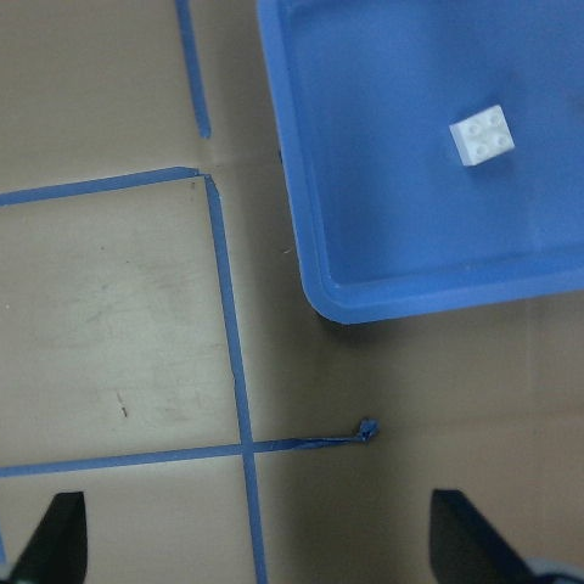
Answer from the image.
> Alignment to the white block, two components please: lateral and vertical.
Right 17.9 centimeters, up 14.3 centimeters.
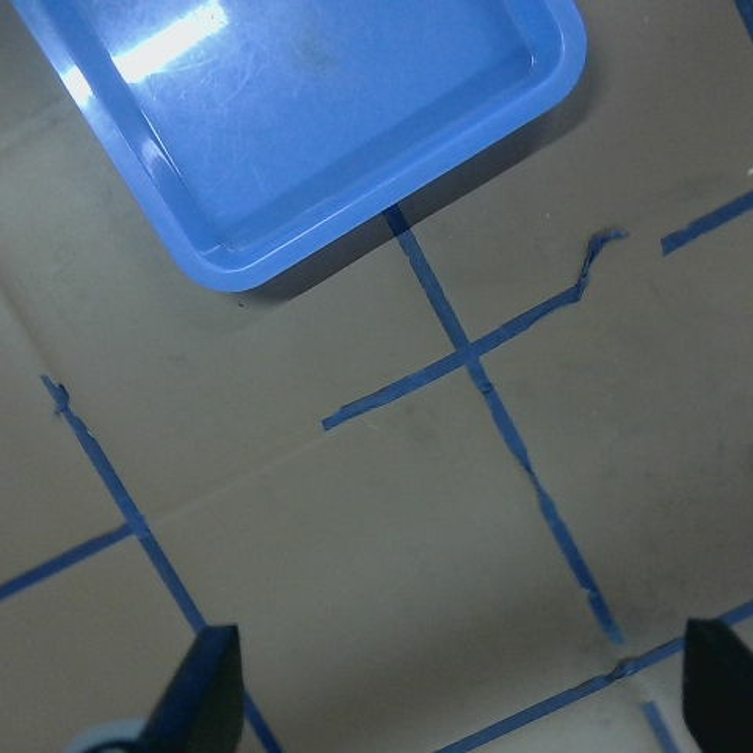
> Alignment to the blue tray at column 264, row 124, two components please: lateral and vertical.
Left 9.7 centimeters, up 17.7 centimeters.
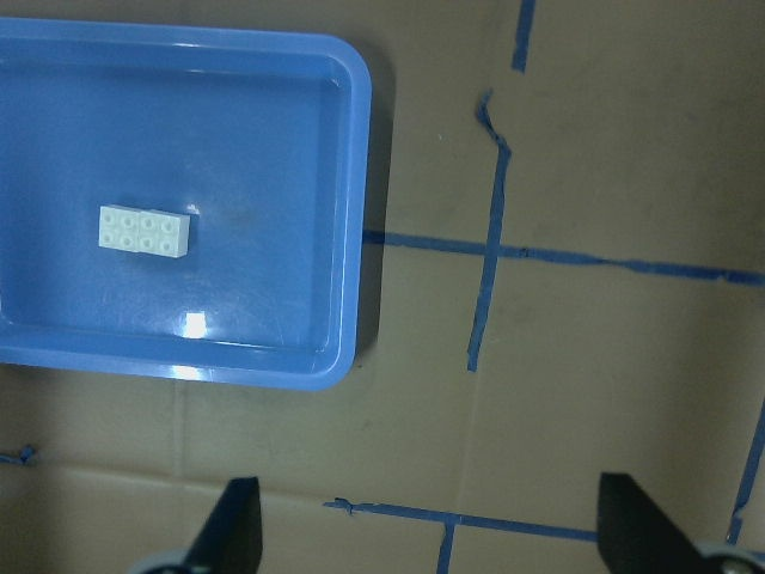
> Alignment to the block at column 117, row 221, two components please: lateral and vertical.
Left 22.1 centimeters, up 7.8 centimeters.
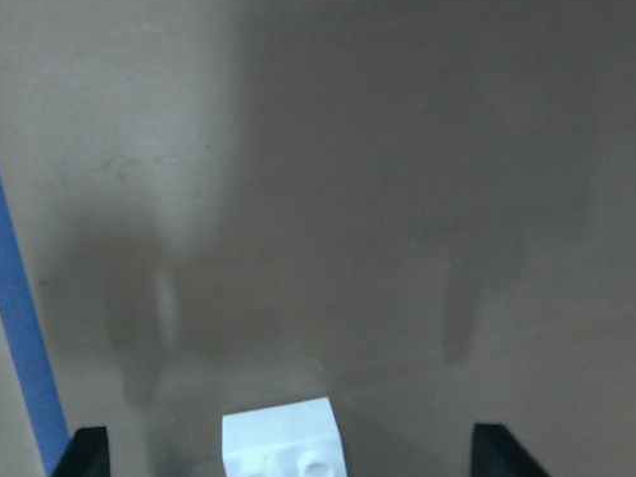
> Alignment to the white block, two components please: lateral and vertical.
Left 0.2 centimeters, down 0.9 centimeters.
